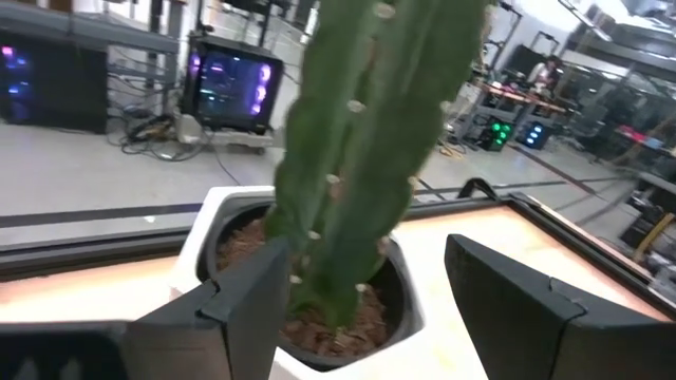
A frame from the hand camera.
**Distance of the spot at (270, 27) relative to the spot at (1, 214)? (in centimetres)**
roughly 217.4 cm

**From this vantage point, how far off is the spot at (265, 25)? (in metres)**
It's about 2.723 m away.

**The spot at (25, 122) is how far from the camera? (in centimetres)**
Approximately 186.5 cm.

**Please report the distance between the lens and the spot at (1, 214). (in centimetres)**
About 134.4 cm from the camera.

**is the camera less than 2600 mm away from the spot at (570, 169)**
no

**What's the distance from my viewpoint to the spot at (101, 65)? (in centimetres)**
It's about 189.7 cm away.

